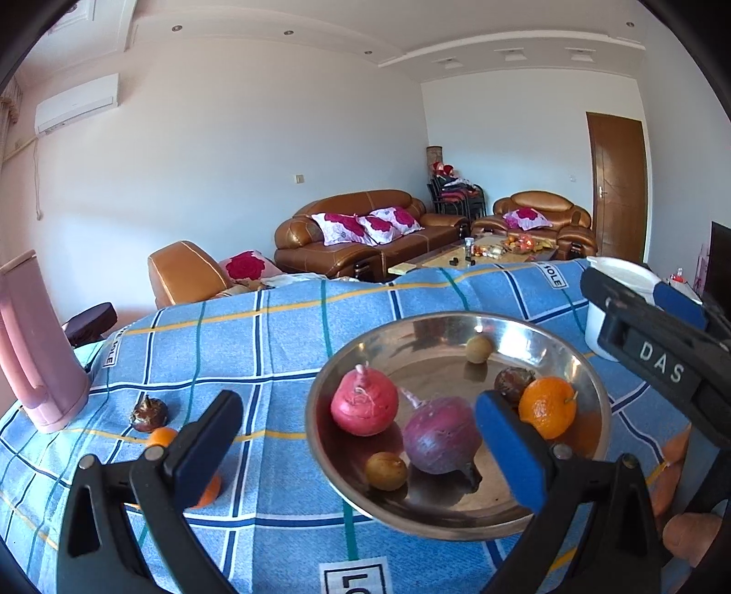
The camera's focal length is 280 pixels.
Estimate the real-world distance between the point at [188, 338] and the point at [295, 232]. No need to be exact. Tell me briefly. Somewhere around 7 feet.
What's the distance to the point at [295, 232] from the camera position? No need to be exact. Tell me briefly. Estimated at 8 feet.
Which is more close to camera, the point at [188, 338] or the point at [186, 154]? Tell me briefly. It's the point at [188, 338].
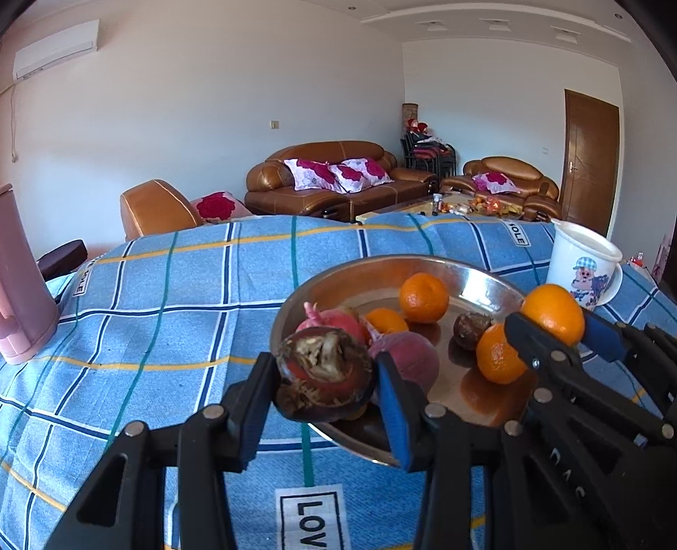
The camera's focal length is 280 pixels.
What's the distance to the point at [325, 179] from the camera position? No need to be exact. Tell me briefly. Estimated at 8 feet.
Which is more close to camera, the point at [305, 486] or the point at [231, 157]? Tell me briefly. It's the point at [305, 486].
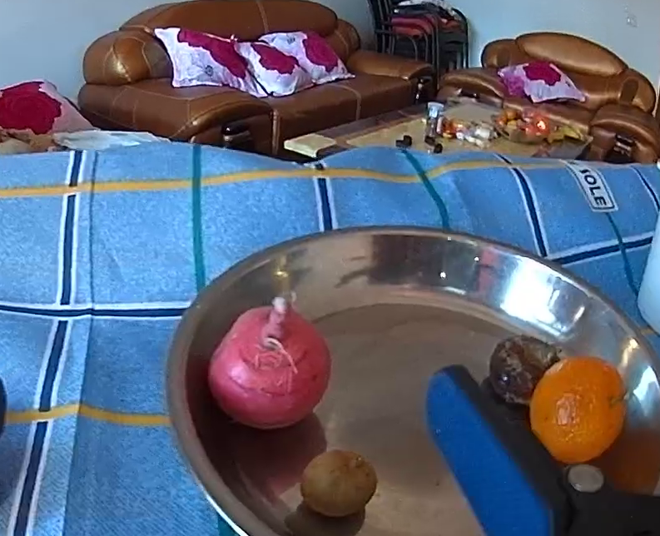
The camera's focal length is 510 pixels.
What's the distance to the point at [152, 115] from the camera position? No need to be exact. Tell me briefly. Estimated at 6 feet.
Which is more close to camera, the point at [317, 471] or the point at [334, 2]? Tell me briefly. It's the point at [317, 471].
